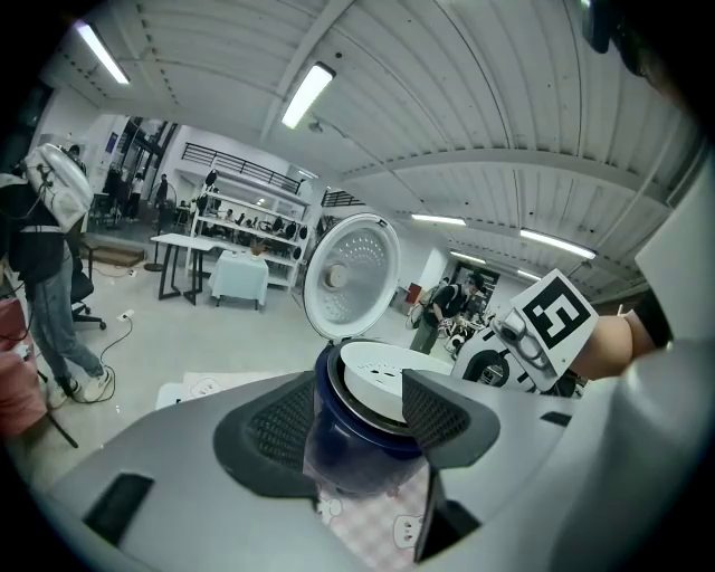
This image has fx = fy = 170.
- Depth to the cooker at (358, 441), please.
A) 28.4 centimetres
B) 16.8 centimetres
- B)
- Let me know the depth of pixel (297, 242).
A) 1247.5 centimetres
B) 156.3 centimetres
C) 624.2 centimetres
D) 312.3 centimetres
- D)
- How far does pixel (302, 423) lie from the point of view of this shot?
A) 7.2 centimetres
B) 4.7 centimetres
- A)
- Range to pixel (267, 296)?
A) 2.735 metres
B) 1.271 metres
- A)
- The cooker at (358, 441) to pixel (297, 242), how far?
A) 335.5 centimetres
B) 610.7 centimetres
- A)
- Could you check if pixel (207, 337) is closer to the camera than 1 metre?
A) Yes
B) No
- B)
